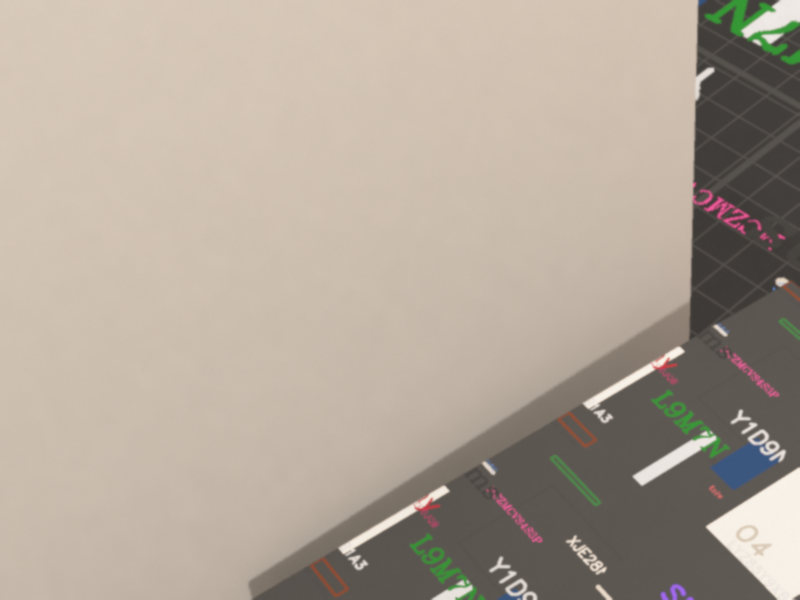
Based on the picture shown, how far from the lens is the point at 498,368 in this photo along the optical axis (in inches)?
20.35

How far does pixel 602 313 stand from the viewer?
535 millimetres

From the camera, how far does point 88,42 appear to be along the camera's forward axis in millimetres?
366

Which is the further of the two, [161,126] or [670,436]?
[670,436]

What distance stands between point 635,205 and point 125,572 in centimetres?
16.2

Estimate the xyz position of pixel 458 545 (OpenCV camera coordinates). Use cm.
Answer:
(1.4, 6.1, 49.0)

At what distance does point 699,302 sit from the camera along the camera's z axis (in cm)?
62.6

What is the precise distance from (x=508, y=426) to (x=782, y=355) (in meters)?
0.075

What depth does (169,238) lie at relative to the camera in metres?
0.409

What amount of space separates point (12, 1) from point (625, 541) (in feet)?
0.706

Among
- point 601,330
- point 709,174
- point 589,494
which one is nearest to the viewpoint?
point 589,494

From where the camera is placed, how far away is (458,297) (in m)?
0.487

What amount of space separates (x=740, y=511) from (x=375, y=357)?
0.098 meters

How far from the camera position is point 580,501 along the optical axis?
495 mm

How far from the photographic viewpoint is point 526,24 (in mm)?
445

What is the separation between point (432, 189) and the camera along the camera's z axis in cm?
45.7

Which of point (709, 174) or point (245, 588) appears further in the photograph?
point (709, 174)

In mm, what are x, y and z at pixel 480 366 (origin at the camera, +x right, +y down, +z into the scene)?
(21, 17, 511)

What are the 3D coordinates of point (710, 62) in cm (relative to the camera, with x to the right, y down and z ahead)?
(11.0, -8.4, 70.2)

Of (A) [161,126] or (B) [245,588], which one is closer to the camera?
(A) [161,126]

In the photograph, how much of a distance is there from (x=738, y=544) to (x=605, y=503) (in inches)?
1.35

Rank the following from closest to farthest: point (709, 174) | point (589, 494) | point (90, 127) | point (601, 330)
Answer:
point (90, 127)
point (589, 494)
point (601, 330)
point (709, 174)

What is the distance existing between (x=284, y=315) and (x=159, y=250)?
0.047 metres
